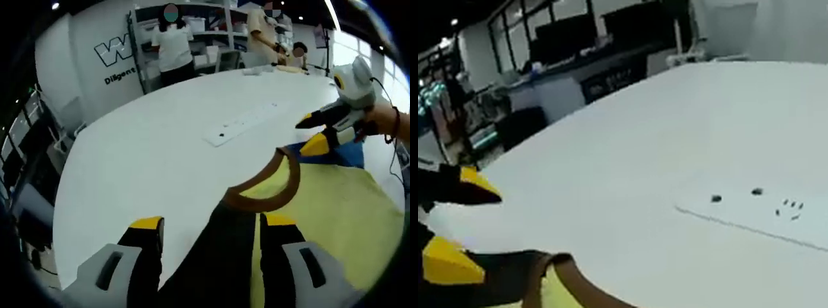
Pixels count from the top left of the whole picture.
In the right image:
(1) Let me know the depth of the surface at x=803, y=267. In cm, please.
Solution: 14.9
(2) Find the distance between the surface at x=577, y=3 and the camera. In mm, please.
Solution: 4082
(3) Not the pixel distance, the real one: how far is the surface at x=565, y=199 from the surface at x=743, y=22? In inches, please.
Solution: 72.4
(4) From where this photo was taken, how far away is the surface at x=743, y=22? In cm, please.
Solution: 173.6
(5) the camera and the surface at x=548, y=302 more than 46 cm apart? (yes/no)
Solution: No.
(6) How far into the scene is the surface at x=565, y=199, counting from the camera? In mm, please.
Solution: 328
